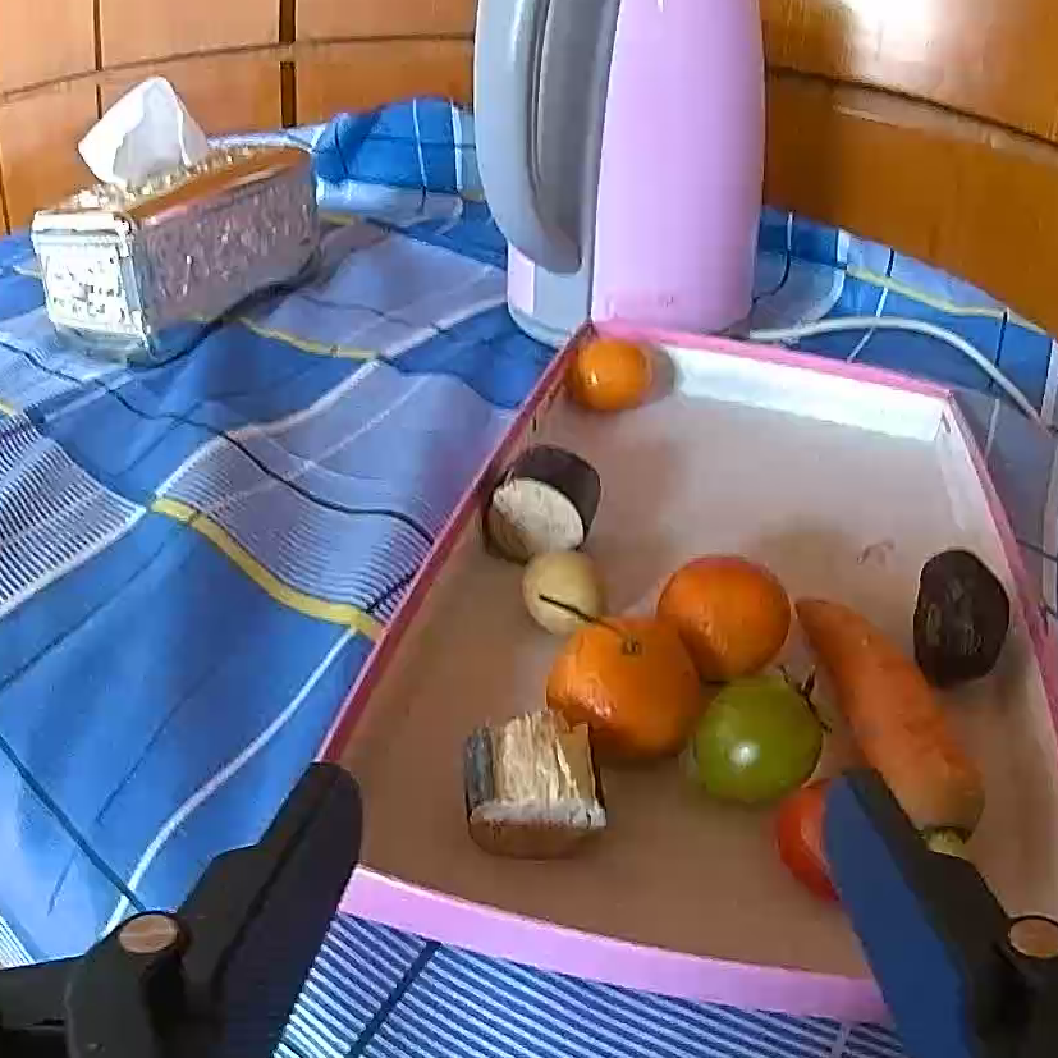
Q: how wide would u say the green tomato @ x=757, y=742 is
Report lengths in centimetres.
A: Somewhere near 3.4 centimetres.
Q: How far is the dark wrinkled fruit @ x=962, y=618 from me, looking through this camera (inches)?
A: Estimated at 8.6 inches.
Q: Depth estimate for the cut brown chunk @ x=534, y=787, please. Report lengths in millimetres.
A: The depth is 166 millimetres.
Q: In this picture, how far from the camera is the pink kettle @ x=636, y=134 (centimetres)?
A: Close to 32.8 centimetres.
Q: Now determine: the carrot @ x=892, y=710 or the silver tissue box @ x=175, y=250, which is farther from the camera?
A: I'd go with the silver tissue box.
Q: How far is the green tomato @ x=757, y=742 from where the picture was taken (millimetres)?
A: Looks like 182 millimetres.
